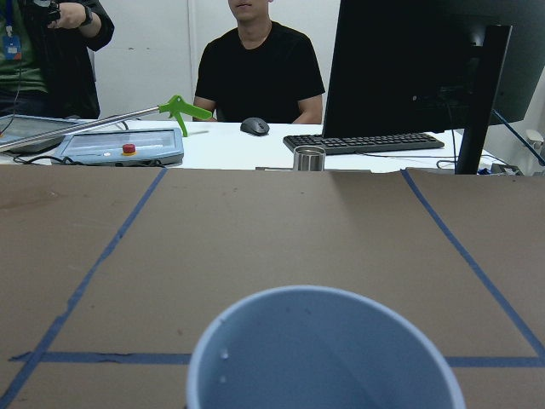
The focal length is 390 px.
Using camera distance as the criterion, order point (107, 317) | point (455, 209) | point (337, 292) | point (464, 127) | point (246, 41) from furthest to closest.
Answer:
point (246, 41) → point (464, 127) → point (455, 209) → point (107, 317) → point (337, 292)

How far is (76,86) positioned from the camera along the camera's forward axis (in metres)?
1.602

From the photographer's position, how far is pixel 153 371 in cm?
29.0

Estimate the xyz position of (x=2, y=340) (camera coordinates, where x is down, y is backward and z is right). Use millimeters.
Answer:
(110, -313, -217)

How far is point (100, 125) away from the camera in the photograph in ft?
3.387

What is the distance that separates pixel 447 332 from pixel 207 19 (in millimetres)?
2396

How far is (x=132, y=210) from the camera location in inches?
20.51

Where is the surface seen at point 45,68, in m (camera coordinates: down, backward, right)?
(-0.514, -1.501, -0.871)

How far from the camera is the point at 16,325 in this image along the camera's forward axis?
0.328 metres

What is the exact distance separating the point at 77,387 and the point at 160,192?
330 millimetres

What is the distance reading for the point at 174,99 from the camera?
1119 mm

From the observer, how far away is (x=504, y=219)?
1.733 feet

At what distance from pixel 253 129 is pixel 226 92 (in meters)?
0.429

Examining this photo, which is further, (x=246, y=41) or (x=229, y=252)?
(x=246, y=41)

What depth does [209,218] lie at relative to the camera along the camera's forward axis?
19.97 inches

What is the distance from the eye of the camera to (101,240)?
452 millimetres

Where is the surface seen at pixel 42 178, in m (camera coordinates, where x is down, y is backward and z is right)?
(-0.038, -0.608, -0.358)

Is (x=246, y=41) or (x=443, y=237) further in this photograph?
(x=246, y=41)

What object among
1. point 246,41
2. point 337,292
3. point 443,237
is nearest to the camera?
point 337,292

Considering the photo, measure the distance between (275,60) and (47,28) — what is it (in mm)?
865

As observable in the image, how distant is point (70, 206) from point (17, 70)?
49.60 inches

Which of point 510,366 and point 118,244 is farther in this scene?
point 118,244

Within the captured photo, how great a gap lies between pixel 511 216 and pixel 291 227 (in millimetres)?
304
